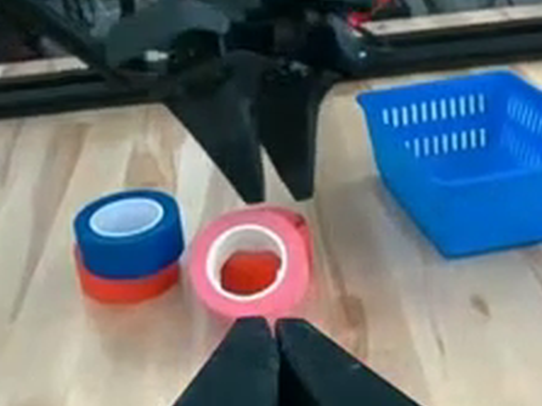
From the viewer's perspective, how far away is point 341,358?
0.092 m

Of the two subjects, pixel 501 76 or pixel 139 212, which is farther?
pixel 501 76

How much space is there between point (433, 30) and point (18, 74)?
442 millimetres

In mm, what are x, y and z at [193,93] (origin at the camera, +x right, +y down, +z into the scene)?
(-41, -56, 409)

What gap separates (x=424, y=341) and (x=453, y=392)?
40mm

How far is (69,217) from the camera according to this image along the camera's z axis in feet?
1.837

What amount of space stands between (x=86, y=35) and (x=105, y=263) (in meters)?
0.387

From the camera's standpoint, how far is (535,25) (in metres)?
0.794

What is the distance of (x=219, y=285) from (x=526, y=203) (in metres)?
0.178

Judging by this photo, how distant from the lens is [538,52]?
0.760m

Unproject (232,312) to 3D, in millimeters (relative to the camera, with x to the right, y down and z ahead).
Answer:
(-21, 58, 418)

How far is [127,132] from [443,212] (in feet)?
1.091

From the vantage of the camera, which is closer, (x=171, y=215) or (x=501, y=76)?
(x=171, y=215)

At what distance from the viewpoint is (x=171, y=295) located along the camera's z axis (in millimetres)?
459

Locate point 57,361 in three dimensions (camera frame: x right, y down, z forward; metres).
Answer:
(-0.115, 0.084, 0.414)

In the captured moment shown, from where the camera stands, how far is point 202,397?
79 millimetres

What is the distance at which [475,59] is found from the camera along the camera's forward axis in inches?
29.95

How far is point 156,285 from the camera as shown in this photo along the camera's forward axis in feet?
1.490

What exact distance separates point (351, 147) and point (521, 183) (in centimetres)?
19.5

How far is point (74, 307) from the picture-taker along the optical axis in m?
0.458
